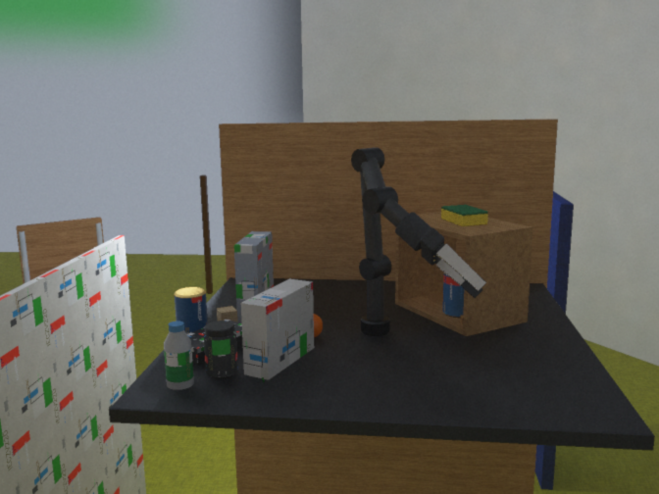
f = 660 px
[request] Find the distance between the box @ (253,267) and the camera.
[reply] 1.59 meters
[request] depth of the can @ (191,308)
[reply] 1.52 meters
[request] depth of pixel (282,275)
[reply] 2.05 meters
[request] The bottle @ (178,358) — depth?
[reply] 1.27 meters
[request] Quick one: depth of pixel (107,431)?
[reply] 1.99 meters
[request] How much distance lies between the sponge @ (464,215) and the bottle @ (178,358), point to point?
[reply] 0.76 meters
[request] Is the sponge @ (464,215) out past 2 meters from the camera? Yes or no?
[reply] no
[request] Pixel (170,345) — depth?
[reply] 1.26 meters
